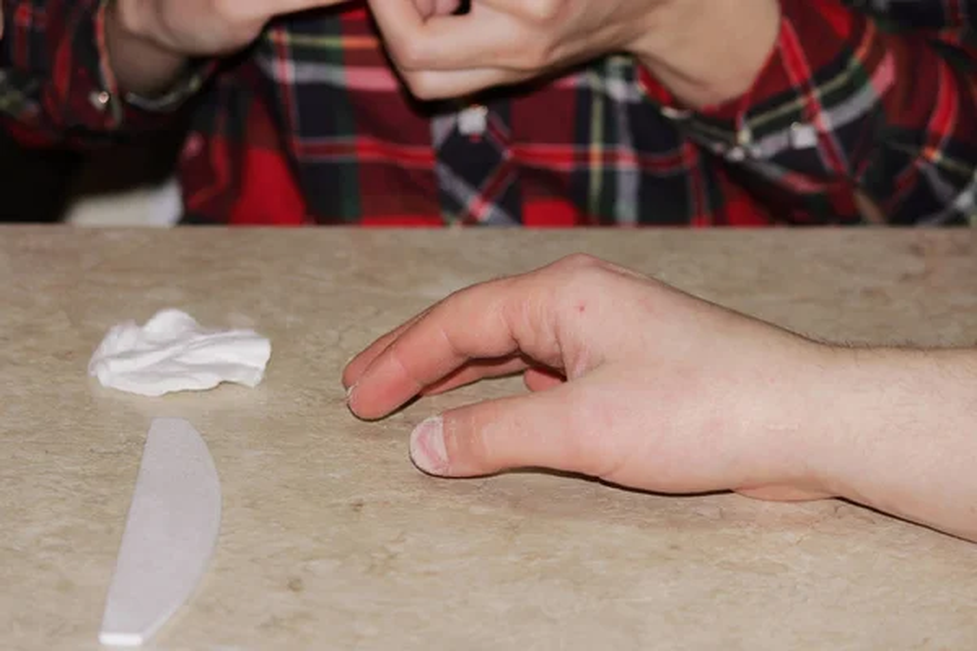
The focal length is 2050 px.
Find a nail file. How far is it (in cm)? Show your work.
Pixel: (163, 534)
Opposite edges: (132, 645), (192, 427)
Size in the image = √((192 - 132)² + (645 - 427)²) = 226 px
Physical size ≈ 7.8 cm
Distance from the camera = focal length · physical size / size in the image = 2050 · 7.8 / 226 = 70.8 cm
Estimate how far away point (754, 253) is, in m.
0.919
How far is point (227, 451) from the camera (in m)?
0.756
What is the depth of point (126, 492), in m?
0.730
